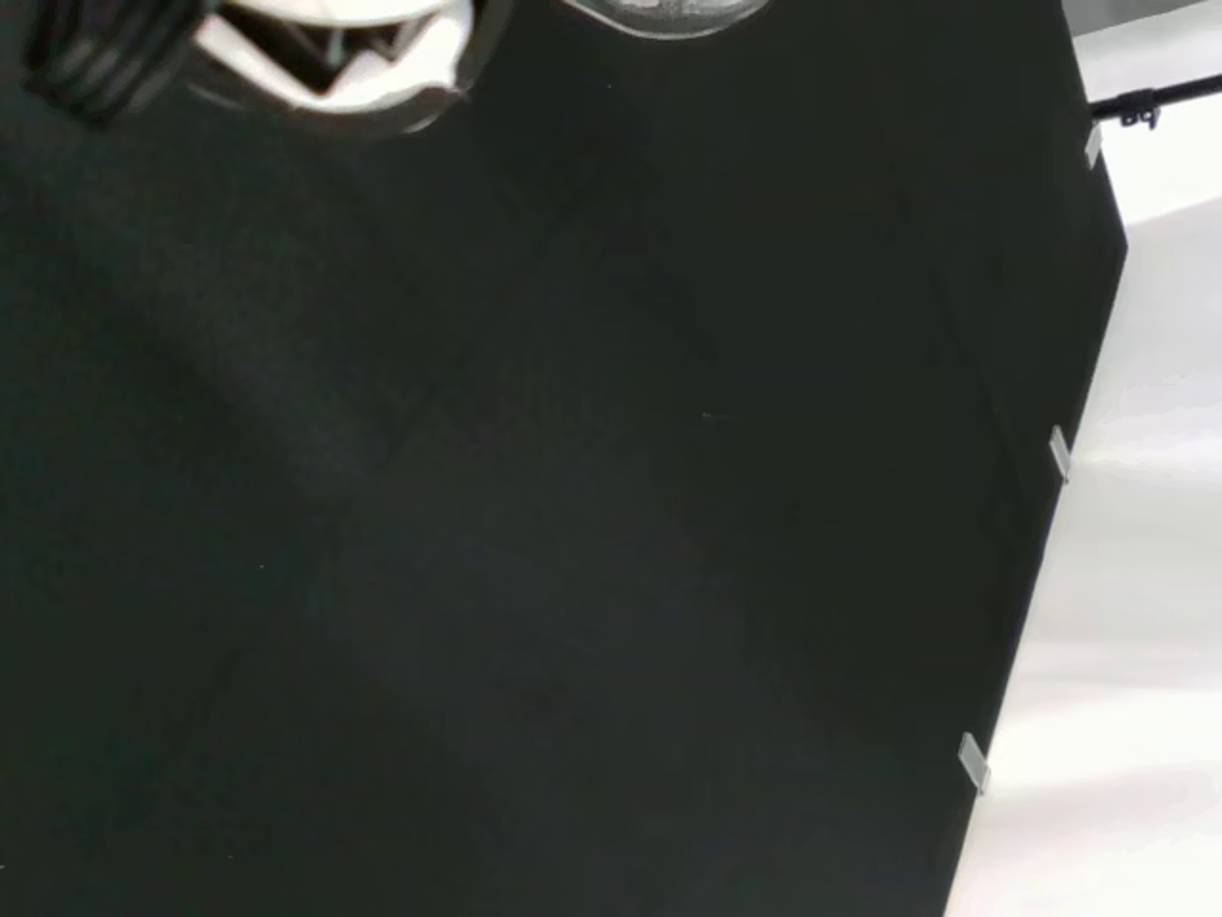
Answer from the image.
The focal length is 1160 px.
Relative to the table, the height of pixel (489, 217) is 0.0 centimeters.
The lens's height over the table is 29.1 centimeters.
